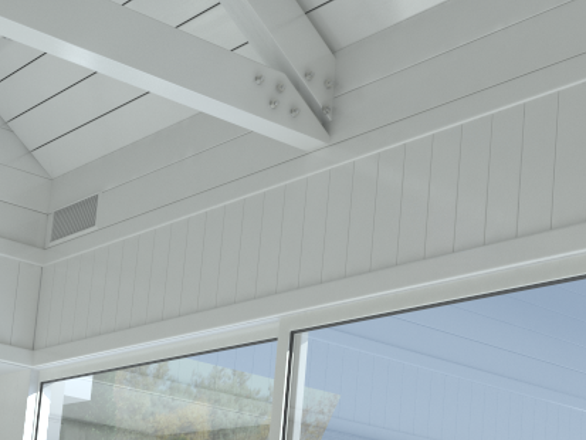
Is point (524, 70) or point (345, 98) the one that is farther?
point (345, 98)

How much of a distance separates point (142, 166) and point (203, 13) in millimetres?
988

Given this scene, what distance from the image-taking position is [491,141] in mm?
4443

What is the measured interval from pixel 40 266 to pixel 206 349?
164 cm

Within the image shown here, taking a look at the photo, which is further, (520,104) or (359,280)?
(359,280)

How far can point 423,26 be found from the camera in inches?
192

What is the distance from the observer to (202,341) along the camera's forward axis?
5546mm

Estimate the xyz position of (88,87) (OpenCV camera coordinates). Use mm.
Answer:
(-998, -640, 6232)

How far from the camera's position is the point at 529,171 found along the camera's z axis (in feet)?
14.0

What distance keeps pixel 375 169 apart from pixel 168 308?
1.35 metres

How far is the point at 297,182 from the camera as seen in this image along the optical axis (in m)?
5.22

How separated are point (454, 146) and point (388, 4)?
0.70m

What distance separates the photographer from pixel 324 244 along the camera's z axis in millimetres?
4986

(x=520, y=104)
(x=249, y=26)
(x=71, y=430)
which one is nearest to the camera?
(x=520, y=104)

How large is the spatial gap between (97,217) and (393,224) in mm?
2190

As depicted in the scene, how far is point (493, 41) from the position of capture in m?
4.57

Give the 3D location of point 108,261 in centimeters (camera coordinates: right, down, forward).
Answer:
(-92, 20, 624)

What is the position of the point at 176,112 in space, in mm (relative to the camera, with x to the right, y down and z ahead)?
(-549, -494, 6014)

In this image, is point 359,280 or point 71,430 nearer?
point 359,280

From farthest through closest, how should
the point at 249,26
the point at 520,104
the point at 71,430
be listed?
the point at 71,430 → the point at 249,26 → the point at 520,104

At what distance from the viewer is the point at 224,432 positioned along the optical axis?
5.27 m

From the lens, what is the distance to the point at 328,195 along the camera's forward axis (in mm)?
5048

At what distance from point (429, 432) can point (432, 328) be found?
0.37 metres
